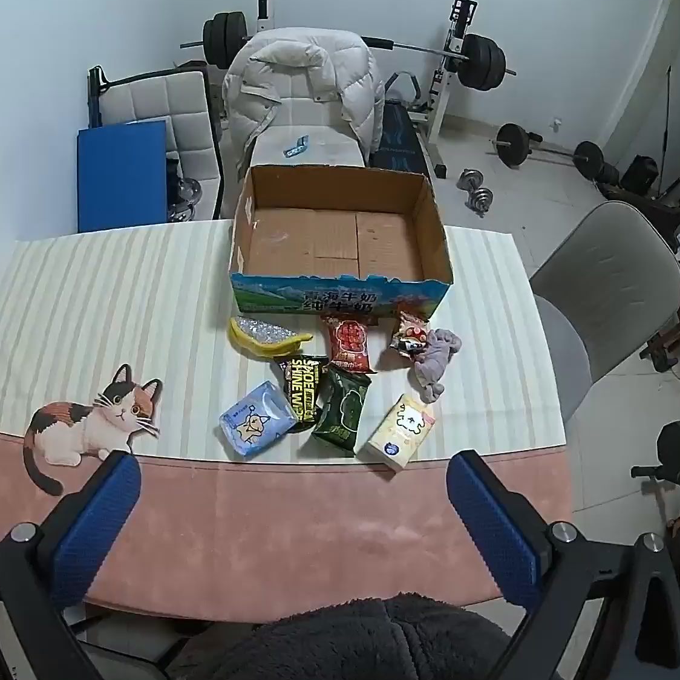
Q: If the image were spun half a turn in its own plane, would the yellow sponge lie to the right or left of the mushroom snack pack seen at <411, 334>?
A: right
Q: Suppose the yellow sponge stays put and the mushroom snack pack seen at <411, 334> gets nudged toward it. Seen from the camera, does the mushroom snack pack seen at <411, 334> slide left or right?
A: left
